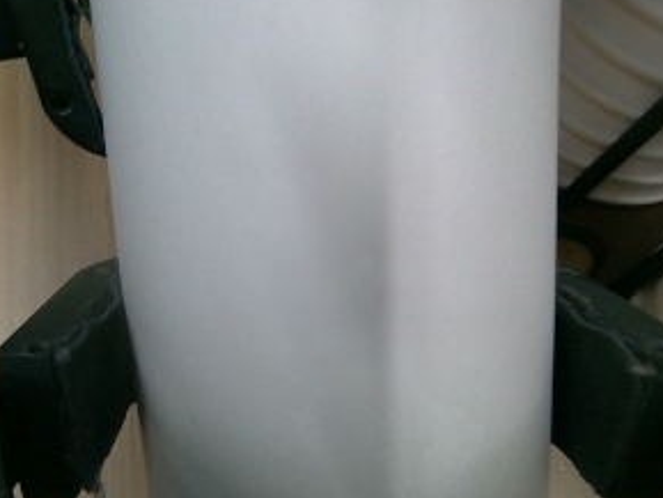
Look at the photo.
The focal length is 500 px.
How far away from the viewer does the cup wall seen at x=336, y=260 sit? The camera is 5.9 centimetres from the cup wall seen at x=336, y=260.
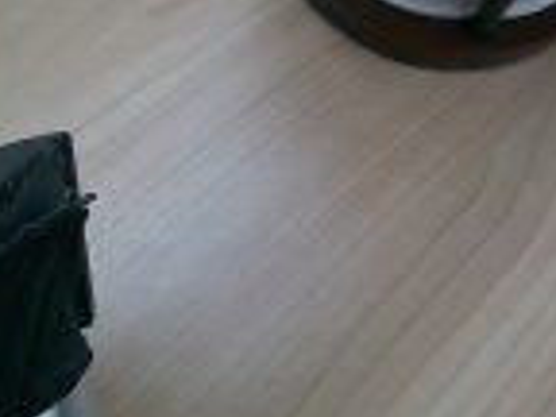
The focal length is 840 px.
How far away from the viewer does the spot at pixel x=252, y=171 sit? The camera is 22.2 centimetres from the spot at pixel x=252, y=171.
